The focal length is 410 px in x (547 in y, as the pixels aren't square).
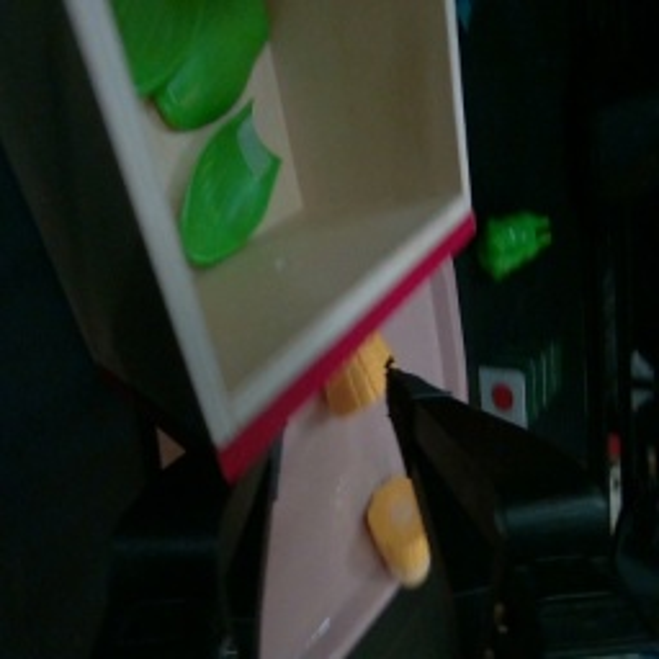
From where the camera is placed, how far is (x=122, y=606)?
0.069m

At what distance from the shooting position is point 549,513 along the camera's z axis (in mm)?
72

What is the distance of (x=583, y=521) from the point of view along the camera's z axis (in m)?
0.072

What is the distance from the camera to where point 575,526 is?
0.072 m

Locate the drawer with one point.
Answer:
(310, 232)

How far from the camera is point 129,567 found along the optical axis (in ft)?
0.227
